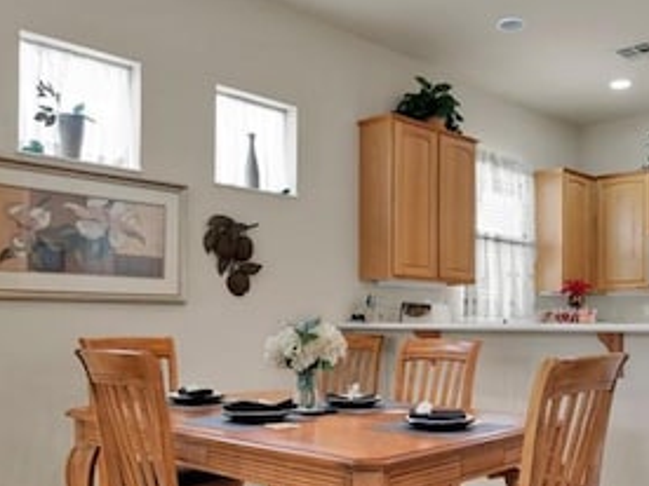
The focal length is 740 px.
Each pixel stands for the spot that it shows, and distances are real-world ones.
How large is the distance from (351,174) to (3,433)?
2579mm

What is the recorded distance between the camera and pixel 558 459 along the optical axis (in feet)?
5.72

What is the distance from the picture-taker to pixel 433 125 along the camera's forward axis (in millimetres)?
5132

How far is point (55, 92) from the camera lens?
3852 millimetres

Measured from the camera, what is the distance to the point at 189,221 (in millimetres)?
4143

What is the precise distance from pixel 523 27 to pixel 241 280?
2410 millimetres

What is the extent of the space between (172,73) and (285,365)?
2.23 metres

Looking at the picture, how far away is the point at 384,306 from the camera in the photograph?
16.8 feet

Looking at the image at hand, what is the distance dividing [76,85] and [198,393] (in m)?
1.86

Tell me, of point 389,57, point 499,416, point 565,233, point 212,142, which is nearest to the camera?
point 499,416

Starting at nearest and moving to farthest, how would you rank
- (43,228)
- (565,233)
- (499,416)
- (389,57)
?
1. (499,416)
2. (43,228)
3. (389,57)
4. (565,233)

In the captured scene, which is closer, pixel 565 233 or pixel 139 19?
pixel 139 19

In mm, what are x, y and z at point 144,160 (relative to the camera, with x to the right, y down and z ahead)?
(-904, -408, 4014)

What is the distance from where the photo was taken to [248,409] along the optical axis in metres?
2.50

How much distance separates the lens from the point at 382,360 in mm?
4523

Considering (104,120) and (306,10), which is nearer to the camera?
(104,120)

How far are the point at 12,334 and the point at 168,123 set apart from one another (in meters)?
1.34

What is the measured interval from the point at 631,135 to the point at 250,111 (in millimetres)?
3863

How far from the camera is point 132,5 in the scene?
404 cm

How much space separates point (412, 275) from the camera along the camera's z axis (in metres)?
4.92

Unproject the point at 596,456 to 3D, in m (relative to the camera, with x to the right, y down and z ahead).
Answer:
(0.72, 0.56, 1.86)

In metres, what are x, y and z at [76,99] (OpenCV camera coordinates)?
(-1.20, -0.69, 3.92)

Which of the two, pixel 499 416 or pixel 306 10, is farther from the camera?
pixel 306 10
